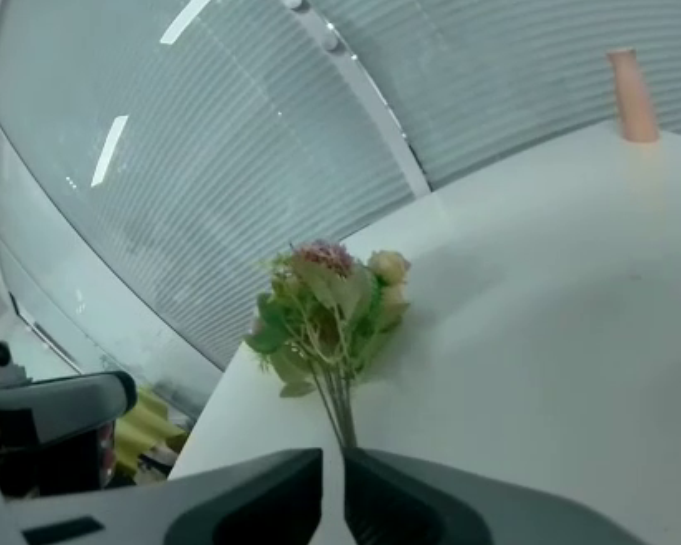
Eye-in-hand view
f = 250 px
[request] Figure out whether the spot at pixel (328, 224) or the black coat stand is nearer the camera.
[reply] no black coat stand in view
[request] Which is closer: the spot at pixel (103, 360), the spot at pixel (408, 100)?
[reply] spot at pixel (408, 100)
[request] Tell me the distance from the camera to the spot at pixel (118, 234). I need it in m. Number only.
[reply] 0.722
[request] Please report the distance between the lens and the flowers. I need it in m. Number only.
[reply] 0.186
